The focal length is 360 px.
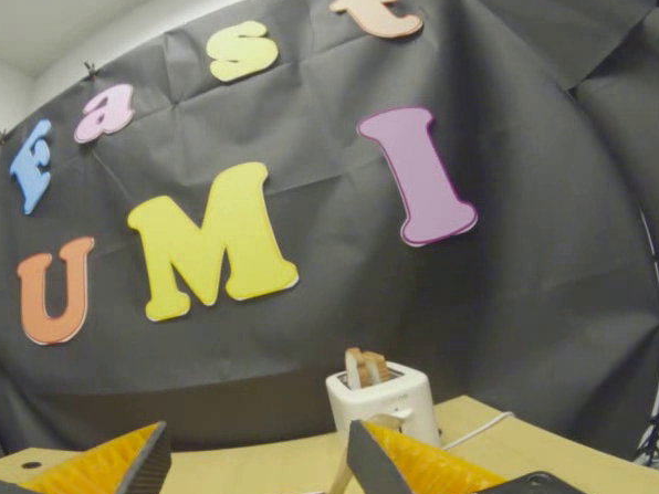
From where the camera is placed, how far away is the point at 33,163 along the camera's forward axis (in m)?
0.923

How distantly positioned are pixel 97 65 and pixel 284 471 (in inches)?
61.54

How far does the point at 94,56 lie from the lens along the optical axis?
1664 mm

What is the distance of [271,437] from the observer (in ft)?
2.102

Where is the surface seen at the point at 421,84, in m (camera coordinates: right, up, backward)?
(0.219, 0.405, -0.714)

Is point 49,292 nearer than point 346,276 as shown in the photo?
No

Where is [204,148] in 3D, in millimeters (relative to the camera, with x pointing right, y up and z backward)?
(-279, 271, -792)

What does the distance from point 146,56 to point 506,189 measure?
1.126 metres

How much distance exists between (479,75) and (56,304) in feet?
4.016

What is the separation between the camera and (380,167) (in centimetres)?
68.7

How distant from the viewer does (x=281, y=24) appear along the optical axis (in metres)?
0.875

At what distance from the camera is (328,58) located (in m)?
0.803

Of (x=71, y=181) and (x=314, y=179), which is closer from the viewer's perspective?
(x=314, y=179)

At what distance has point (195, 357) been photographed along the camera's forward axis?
67.1 cm

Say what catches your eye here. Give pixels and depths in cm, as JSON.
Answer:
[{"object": "white toaster", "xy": [383, 399], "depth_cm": 41.3}]

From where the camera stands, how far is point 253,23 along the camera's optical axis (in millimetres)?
891

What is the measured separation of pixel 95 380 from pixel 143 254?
0.373 metres

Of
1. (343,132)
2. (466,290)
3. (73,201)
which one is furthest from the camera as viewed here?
(73,201)
